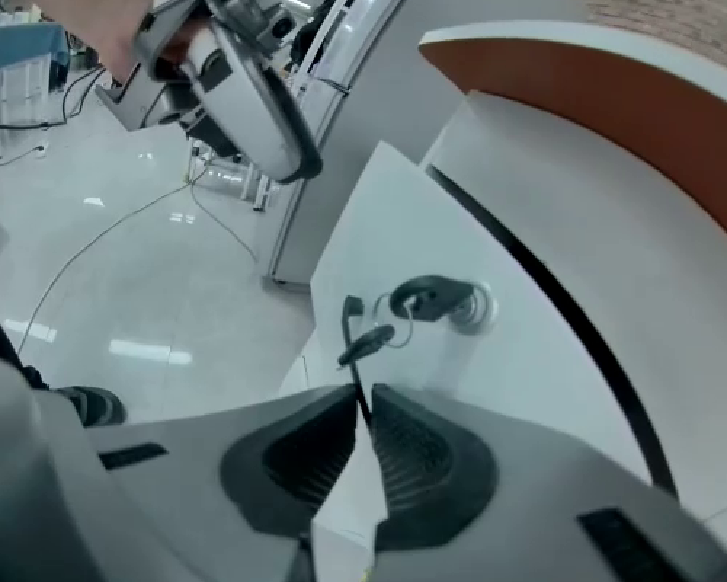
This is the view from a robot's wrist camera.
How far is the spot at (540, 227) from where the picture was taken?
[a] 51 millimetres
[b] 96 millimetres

b

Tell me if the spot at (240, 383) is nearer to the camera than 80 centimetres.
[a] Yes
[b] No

a

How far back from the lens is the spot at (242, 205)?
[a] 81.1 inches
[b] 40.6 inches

b

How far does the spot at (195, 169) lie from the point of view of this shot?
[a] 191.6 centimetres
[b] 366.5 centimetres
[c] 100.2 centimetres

c

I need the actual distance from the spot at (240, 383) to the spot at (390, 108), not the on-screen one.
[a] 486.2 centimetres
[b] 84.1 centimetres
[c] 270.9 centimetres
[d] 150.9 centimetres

b

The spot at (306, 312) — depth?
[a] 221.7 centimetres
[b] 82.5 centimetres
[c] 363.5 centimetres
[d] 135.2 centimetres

b

